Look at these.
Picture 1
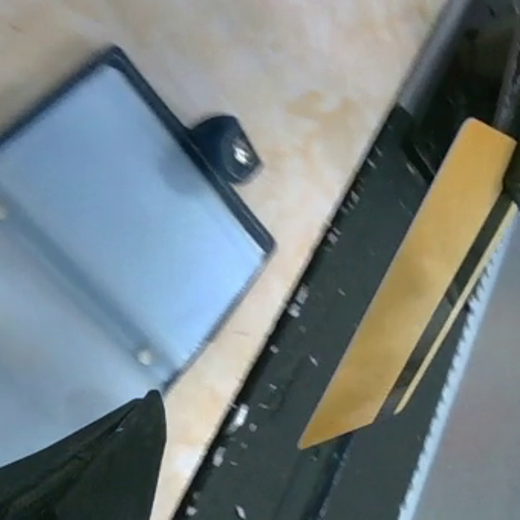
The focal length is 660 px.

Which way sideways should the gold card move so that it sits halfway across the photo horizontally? left
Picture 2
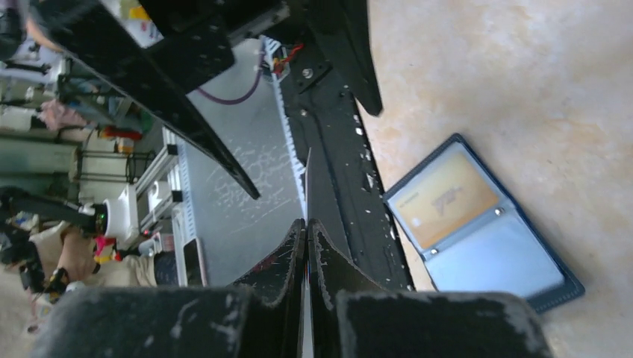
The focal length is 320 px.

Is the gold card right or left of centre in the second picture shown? right
